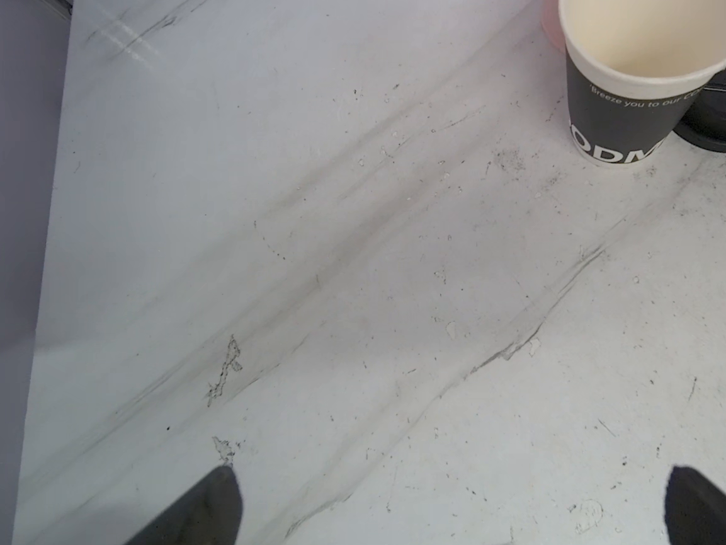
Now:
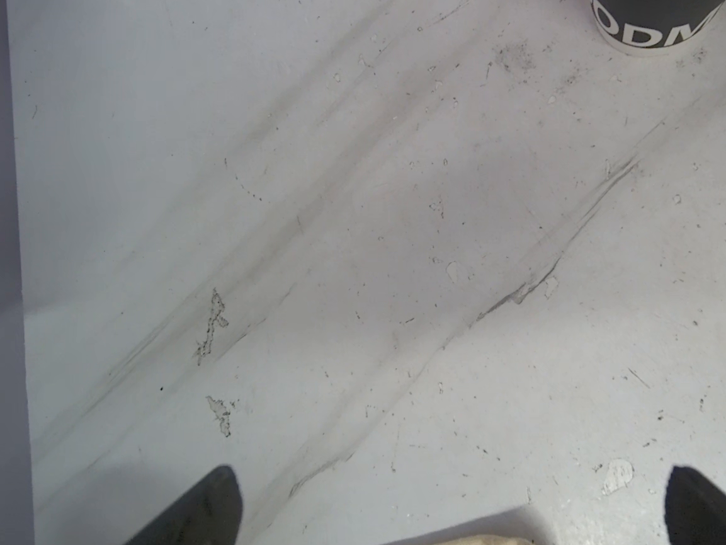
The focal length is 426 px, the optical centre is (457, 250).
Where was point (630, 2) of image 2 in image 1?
[599, 132]
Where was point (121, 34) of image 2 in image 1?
[171, 110]
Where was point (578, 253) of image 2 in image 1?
[558, 319]
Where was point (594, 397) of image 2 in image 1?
[569, 444]
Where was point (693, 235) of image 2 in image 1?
[649, 309]
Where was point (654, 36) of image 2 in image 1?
[617, 156]
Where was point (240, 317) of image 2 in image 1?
[254, 363]
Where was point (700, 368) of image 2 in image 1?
[656, 421]
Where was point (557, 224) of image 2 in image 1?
[540, 294]
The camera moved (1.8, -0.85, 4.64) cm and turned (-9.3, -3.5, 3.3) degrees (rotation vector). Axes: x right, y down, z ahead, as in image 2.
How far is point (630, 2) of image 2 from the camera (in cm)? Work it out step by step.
Match in image 1: (599, 132)
Lens distortion: small, but non-square pixels can throw off triangulation
Depth ≈ 18.6 cm
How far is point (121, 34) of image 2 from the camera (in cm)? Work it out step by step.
Match in image 1: (171, 110)
Lens distortion: small, but non-square pixels can throw off triangulation
Depth ≈ 33.3 cm
